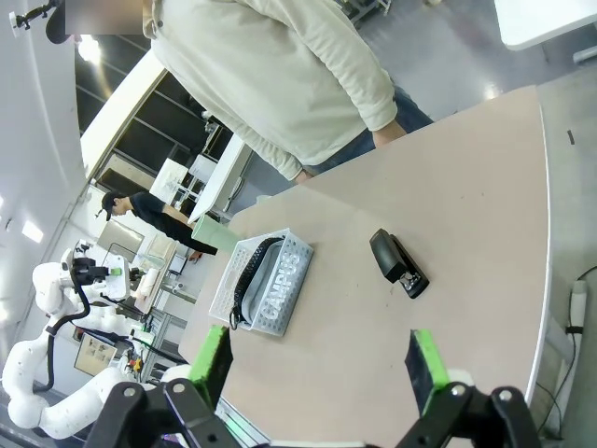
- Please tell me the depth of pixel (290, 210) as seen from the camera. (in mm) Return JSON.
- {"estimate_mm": 905}
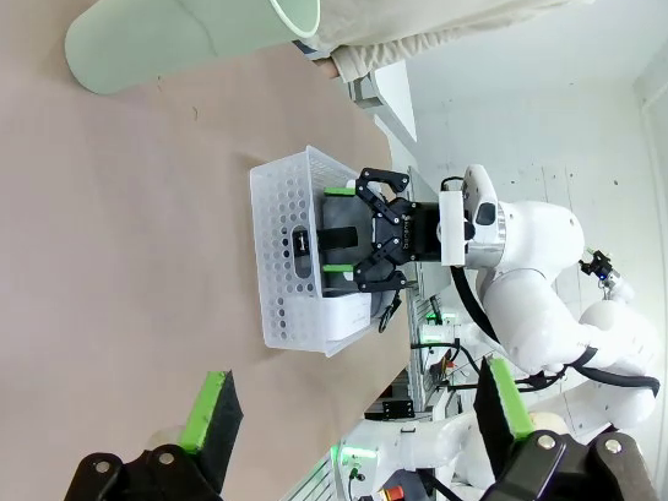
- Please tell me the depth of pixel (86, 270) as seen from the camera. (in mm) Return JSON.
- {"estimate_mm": 260}
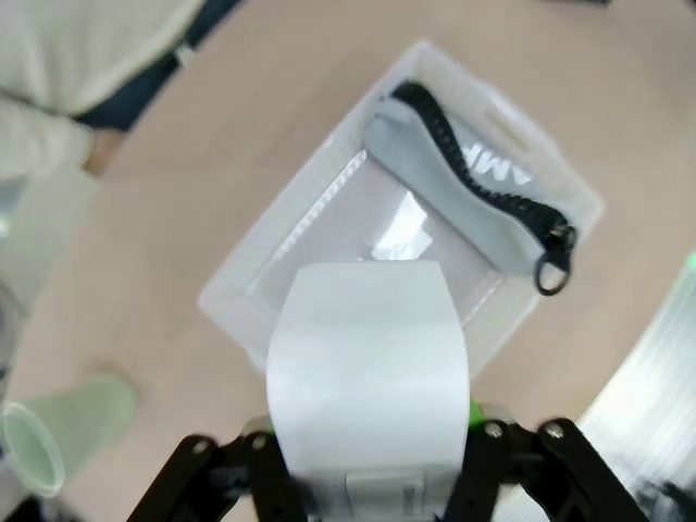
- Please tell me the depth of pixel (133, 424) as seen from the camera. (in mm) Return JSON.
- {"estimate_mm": 398}
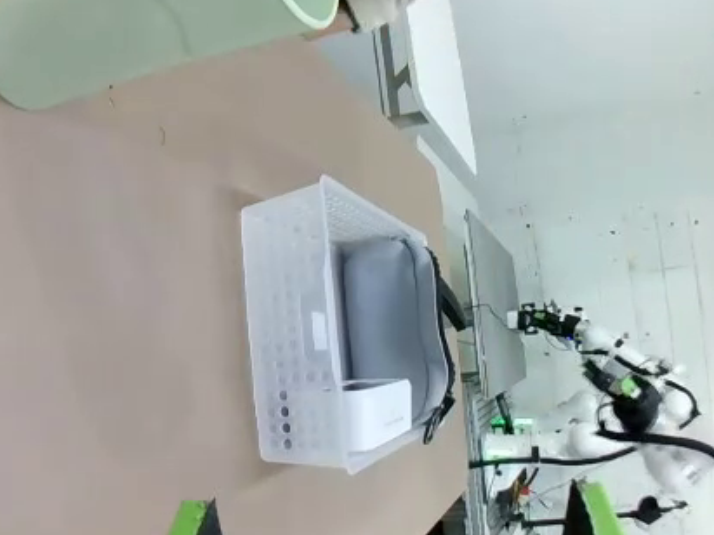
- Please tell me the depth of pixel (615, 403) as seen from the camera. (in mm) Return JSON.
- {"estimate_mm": 1066}
